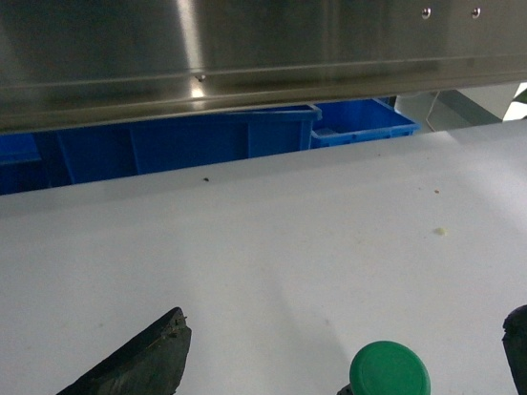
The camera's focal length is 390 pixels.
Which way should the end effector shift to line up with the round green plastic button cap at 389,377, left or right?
right

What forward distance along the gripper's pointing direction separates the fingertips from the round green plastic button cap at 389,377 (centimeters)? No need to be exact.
5 centimetres

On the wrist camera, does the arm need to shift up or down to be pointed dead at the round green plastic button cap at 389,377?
down

